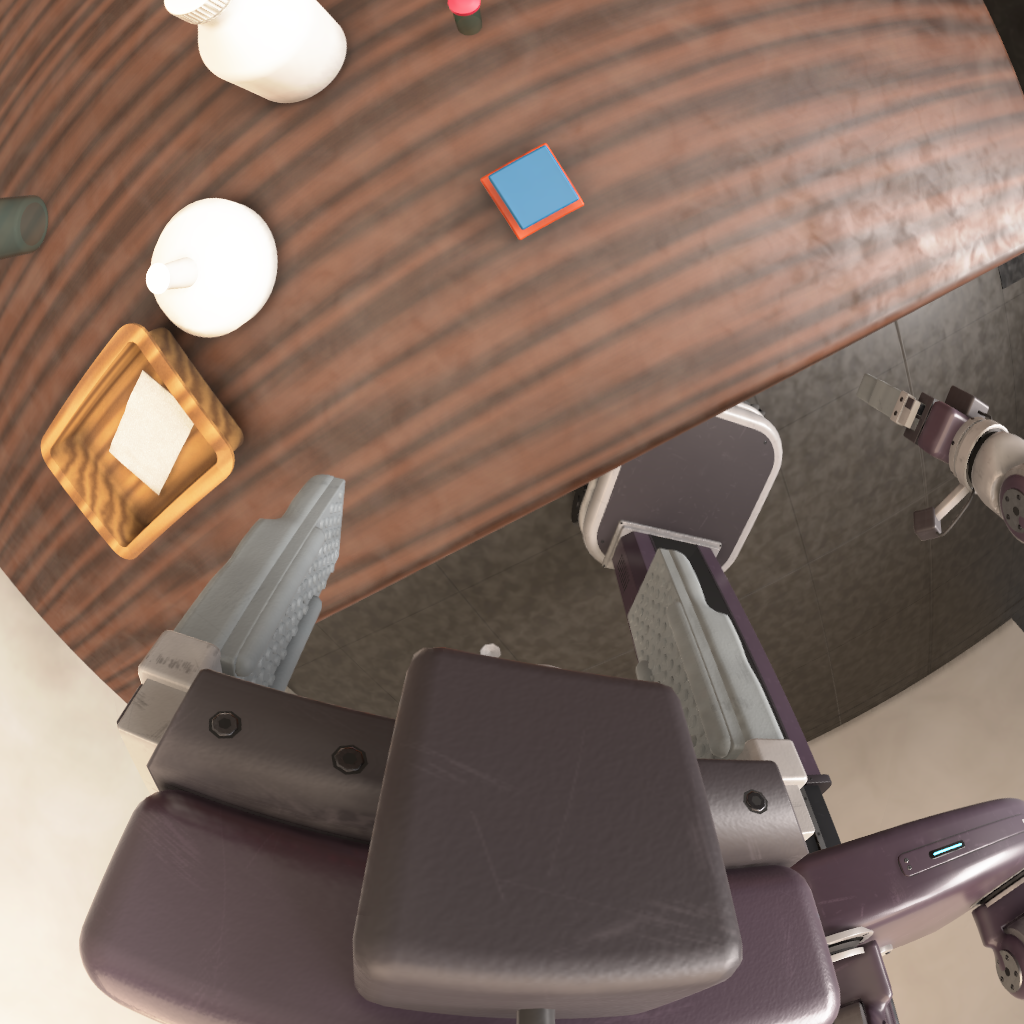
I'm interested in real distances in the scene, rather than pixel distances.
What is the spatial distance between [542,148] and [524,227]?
0.218 feet

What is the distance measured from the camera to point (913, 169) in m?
0.35

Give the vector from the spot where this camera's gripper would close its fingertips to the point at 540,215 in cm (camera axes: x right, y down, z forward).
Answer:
(2.7, -24.0, 20.3)

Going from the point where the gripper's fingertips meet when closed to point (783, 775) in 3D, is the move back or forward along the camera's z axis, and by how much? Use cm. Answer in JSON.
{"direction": "back", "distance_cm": 7.5}

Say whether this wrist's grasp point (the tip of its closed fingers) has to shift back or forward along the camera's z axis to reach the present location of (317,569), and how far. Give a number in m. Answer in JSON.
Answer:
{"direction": "back", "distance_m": 0.024}

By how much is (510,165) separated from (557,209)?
0.05m

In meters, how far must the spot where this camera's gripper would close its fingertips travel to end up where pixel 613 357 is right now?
0.36

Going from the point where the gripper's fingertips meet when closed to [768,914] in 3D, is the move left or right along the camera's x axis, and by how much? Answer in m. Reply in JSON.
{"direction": "right", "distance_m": 0.039}

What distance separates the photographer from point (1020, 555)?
1515 millimetres

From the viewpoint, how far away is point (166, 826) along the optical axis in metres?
0.04

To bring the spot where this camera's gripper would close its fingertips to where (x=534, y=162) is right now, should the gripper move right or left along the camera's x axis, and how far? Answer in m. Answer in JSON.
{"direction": "right", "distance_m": 0.022}

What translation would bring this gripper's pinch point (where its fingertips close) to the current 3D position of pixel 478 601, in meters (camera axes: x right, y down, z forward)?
(-0.097, 0.259, 1.420)

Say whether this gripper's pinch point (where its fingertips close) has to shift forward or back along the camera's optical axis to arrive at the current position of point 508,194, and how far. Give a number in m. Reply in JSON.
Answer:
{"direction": "forward", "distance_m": 0.195}

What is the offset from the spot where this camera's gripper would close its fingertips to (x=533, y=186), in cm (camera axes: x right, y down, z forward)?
(2.1, -26.1, 19.1)

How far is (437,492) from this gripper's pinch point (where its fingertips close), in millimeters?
392

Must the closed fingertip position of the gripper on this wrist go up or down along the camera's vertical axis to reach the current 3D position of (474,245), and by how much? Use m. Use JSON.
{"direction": "up", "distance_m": 0.246}

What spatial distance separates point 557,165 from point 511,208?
50 millimetres

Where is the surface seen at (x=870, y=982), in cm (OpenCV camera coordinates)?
(25.2, 33.1, 20.0)

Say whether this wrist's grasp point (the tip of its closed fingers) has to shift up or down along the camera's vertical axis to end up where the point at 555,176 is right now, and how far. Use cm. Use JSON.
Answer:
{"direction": "up", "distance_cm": 26.8}

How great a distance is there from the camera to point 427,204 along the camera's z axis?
1.317 ft
